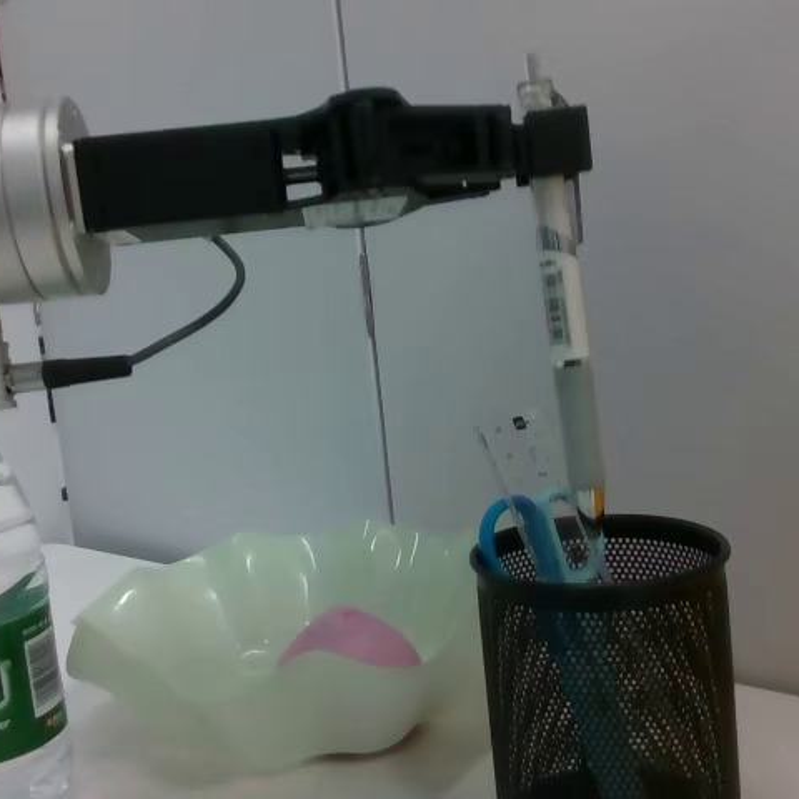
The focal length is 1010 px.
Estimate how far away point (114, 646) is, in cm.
44.6
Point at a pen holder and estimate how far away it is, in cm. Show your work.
Position in the image: (606, 674)
Edge pixels: (484, 665), (730, 654)
Apparent size = √((730 - 484)² + (665 - 654)²) = 246 px
Actual size ≈ 7.6 cm
Distance from the camera = focal length × actual size / apparent size = 1010 × 7.6 / 246 = 31.2 cm
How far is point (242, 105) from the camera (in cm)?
63.0
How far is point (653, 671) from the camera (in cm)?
29.9
